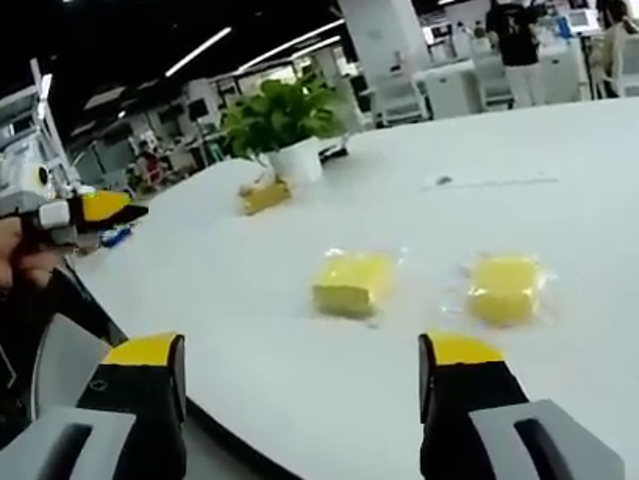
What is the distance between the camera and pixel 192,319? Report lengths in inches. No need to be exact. 20 inches
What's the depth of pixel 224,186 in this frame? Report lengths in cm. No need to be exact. 136 centimeters
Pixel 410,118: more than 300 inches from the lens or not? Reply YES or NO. NO
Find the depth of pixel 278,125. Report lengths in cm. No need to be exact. 80 centimeters
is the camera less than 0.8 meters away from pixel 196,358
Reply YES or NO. YES
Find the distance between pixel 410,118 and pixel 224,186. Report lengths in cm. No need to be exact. 254 centimeters
